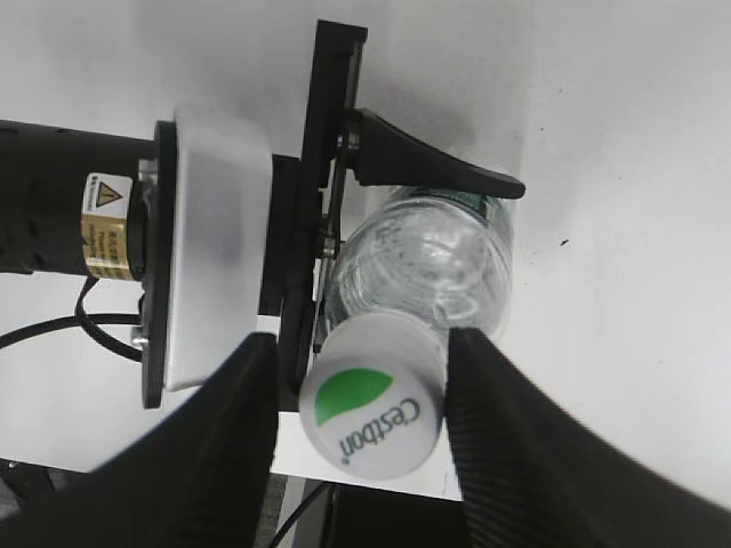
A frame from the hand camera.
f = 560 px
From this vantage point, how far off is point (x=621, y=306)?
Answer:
Approximately 0.294 m.
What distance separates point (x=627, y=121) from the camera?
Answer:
Approximately 0.256 m.
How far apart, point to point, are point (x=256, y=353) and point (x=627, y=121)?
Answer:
Approximately 0.220 m.
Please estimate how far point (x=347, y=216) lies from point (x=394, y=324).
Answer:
Approximately 0.172 m.
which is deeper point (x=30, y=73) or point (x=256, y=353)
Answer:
Point (x=30, y=73).
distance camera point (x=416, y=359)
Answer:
Approximately 0.110 m.
